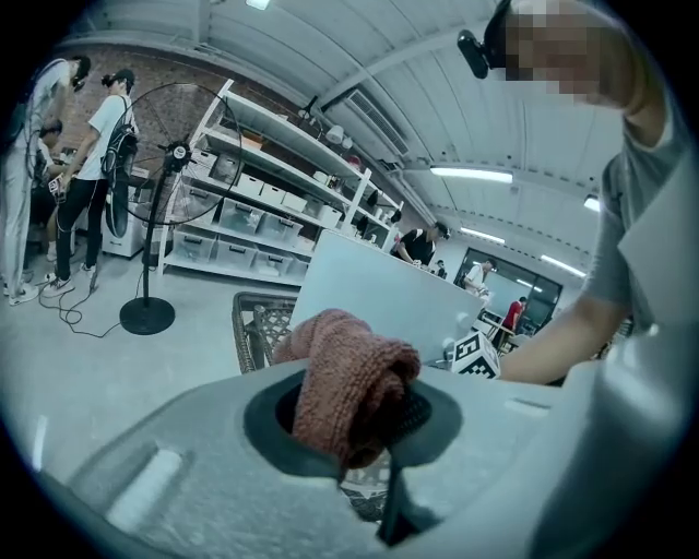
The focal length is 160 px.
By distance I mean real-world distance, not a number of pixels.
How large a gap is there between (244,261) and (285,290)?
2.160 feet

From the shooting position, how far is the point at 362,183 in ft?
7.04

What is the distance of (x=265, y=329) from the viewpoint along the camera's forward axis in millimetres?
363

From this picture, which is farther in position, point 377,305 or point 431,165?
point 431,165

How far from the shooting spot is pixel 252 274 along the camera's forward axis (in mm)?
1769

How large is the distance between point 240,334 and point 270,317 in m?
0.13

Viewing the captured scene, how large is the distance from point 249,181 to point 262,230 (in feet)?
1.81

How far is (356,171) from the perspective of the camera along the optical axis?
2.05 m

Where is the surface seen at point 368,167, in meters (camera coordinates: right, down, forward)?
(0.384, -2.115, 2.865)

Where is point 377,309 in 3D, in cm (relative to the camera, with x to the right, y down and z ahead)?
(6.6, 8.0, 37.6)

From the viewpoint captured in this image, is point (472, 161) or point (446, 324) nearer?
point (446, 324)

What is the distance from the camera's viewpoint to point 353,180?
2.39 meters

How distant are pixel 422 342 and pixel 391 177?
140.08 inches

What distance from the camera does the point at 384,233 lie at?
3019 millimetres

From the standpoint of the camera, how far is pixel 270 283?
6.879ft

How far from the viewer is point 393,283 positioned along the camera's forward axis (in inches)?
14.31

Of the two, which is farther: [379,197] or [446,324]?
[379,197]
